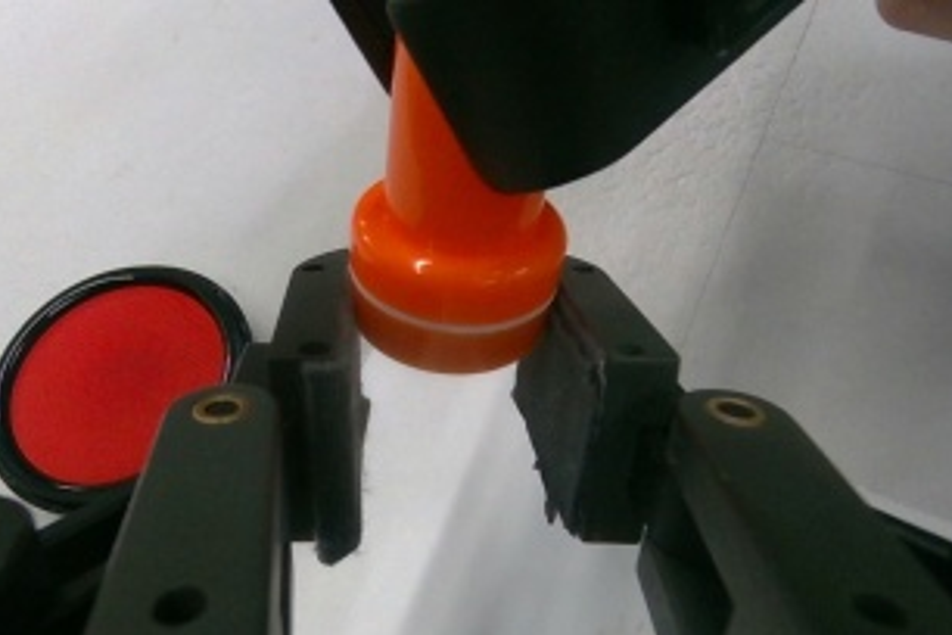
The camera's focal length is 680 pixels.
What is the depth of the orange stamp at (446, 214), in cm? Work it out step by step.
Real size ~ 2.7 cm
Opposite edges: (364, 193), (563, 245)
Size in the image = sqrt((563 - 364)**2 + (245 - 193)**2) = 206 px
Distance from the camera = focal length * real size / size in the image = 680 * 2.7 / 206 = 8.9 cm
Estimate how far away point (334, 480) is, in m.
0.083
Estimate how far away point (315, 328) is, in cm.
8.7
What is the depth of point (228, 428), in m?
0.073
